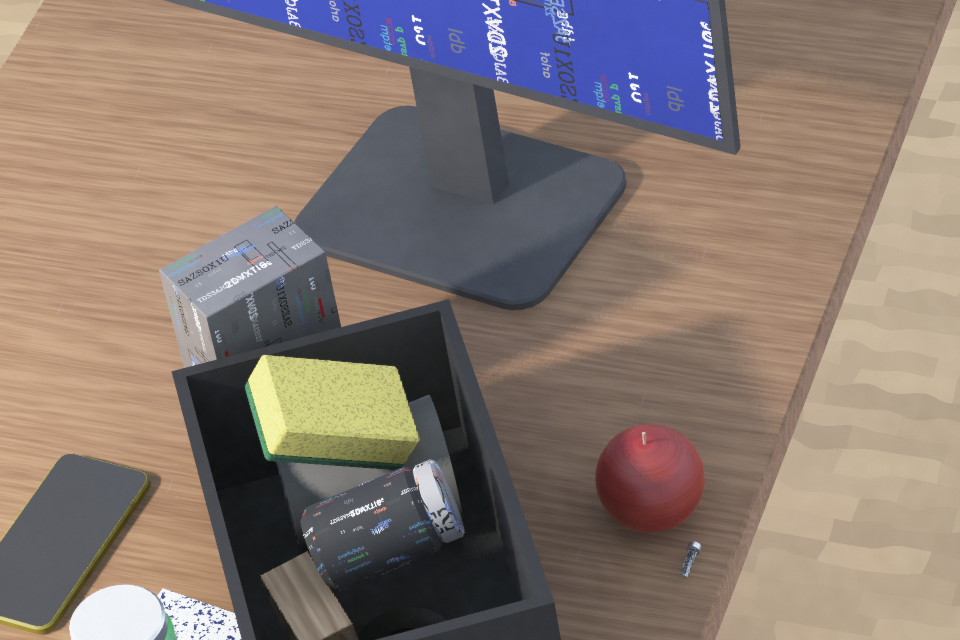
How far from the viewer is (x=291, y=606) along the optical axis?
2.534m

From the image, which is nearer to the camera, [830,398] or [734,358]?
[734,358]

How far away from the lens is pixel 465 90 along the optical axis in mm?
2809

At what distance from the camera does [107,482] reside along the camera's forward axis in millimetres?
2725

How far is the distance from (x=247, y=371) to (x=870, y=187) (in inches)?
20.59

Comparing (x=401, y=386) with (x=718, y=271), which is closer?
(x=401, y=386)

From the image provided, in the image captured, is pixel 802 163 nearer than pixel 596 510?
No

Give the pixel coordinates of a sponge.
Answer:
(331,413)

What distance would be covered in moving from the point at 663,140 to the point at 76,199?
1.513 feet

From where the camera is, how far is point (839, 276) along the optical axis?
279.4cm

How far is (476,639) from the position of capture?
96.18 inches

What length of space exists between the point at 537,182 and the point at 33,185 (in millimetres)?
405

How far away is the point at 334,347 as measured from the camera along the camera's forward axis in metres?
2.646

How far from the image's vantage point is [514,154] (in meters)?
2.921

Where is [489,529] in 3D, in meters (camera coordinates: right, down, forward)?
(0.007, 0.147, 2.651)

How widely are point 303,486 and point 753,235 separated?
0.440 metres

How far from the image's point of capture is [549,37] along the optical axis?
2706mm

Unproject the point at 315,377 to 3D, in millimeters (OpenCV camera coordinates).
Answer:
(-112, 39, 2572)

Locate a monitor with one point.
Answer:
(453, 150)
